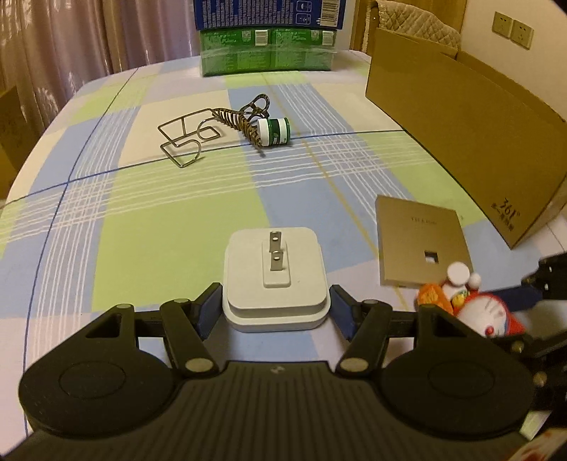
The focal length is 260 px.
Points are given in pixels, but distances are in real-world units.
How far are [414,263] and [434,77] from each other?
231 millimetres

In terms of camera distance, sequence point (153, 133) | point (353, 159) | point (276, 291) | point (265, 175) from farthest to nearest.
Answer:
point (153, 133), point (353, 159), point (265, 175), point (276, 291)

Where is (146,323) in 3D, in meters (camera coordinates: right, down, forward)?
(-0.049, 0.037, 0.086)

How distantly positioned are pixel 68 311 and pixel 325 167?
270mm

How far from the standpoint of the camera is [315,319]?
0.468 ft

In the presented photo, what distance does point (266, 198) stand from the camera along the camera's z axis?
23.1 centimetres

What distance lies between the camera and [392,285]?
0.577 feet

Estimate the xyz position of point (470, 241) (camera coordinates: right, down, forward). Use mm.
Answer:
(184, 15, 204)

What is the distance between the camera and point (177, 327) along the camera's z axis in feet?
0.263

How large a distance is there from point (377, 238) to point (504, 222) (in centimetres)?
15.6

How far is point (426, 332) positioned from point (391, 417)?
0.036 meters

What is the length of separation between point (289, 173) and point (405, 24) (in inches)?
28.35

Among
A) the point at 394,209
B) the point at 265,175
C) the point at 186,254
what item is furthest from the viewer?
the point at 265,175

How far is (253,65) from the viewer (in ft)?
1.429

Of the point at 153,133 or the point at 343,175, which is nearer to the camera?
the point at 343,175

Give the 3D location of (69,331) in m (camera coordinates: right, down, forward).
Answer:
(-0.152, 0.077, 0.138)

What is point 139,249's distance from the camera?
190 millimetres

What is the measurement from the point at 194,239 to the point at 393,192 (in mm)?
191

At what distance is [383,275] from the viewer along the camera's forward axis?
0.174m

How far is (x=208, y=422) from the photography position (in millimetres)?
40

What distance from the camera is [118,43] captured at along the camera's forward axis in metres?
0.907

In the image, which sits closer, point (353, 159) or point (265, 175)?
point (265, 175)

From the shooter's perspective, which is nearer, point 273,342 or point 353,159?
point 273,342
